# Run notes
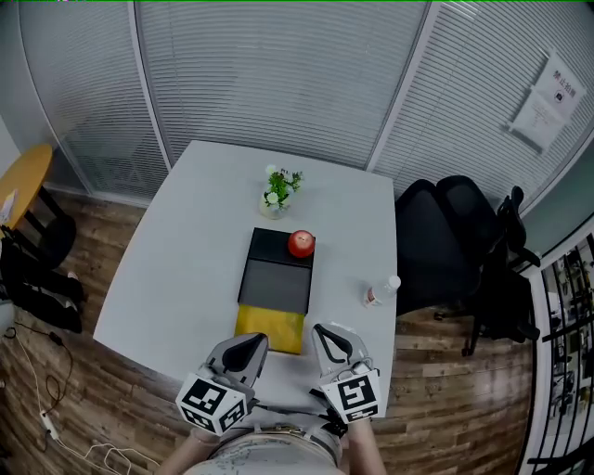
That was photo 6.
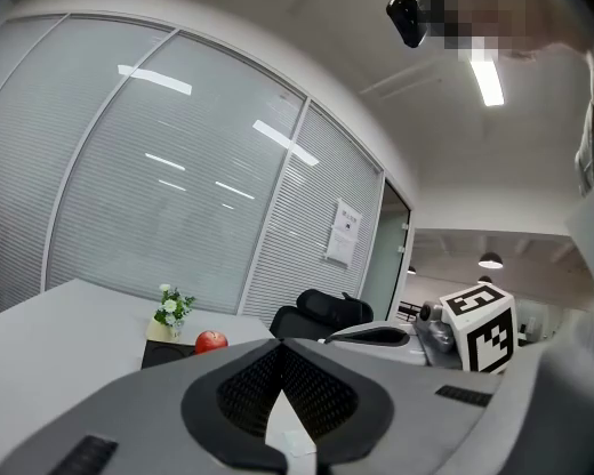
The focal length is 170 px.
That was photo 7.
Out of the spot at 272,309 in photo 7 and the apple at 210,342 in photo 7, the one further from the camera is the spot at 272,309 in photo 7.
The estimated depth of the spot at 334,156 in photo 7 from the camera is 139.6 centimeters.
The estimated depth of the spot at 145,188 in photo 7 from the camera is 65.8 centimeters.
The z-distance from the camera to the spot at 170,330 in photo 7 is 41.1 centimeters.
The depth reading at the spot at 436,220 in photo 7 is 208.3 centimeters.
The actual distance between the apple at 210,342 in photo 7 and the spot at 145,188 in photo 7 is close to 80.7 centimeters.
